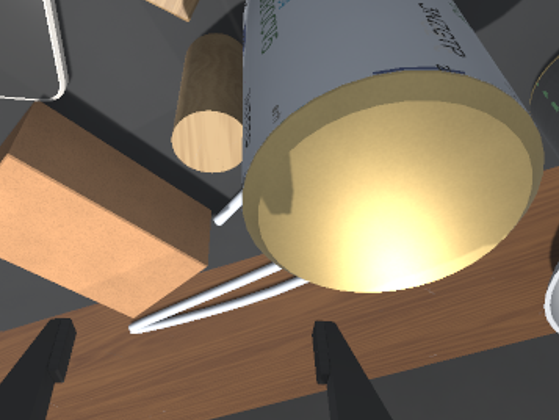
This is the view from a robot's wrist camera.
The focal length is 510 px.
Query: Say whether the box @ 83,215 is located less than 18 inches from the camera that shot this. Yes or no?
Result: Yes.
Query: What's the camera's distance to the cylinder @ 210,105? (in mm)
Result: Approximately 170 millimetres.
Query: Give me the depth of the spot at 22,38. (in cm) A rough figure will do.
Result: Approximately 20 centimetres.
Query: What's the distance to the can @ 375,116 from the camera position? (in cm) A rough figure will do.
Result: Approximately 11 centimetres.
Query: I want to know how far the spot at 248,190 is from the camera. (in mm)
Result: Approximately 124 millimetres.
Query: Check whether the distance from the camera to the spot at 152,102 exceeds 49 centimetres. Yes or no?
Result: No.
